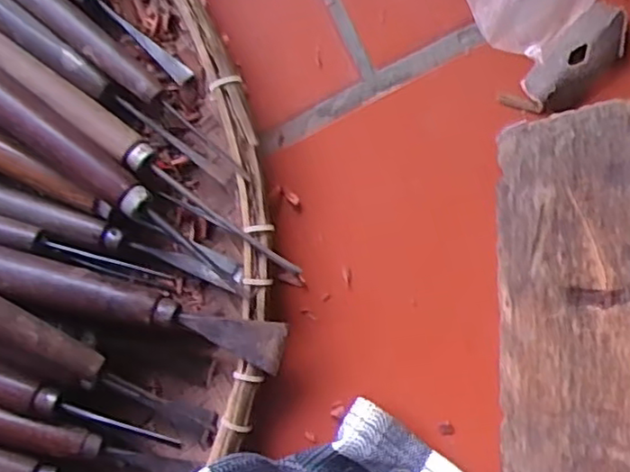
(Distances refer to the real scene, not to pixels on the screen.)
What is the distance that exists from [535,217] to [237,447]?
18.7cm

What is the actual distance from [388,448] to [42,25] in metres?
0.281

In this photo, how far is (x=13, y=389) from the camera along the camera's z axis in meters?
0.342

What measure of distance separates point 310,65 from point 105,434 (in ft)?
0.721

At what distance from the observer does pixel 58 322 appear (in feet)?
1.108

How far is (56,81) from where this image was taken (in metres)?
0.347

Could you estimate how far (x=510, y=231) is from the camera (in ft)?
1.026

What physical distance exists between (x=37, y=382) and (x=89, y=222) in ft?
0.275

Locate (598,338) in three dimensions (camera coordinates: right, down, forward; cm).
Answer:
(11.2, 4.0, 25.3)

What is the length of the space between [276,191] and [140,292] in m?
0.085

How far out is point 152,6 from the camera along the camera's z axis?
1.151 ft

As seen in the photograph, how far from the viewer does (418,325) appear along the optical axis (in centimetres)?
34.7

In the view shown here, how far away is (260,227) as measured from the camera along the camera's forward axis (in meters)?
0.332

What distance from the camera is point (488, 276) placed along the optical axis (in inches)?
13.17

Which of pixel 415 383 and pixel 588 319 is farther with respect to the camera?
pixel 415 383

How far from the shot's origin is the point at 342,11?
0.341 metres

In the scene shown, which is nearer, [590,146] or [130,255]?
[590,146]

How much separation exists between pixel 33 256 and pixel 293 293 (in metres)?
0.131

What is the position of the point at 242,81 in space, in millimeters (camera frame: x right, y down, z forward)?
(-37, -80, 343)

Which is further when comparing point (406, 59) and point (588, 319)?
point (406, 59)

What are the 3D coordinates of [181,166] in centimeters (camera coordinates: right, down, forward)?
(-7.1, -3.7, 35.7)
